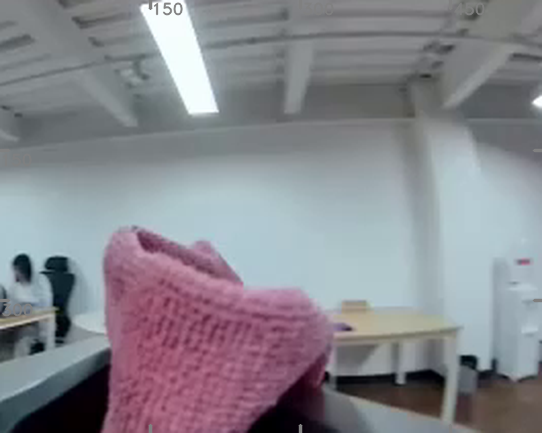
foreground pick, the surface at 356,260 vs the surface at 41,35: the surface at 41,35
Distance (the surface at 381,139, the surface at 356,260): 1.12 m
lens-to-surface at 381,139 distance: 2.95 m
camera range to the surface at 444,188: 2.83 m
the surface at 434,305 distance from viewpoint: 2.79 m
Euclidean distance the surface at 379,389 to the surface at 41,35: 3.75 m
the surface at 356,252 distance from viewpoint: 2.85 m
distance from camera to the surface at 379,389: 2.65 m
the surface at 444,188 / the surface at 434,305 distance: 1.01 m
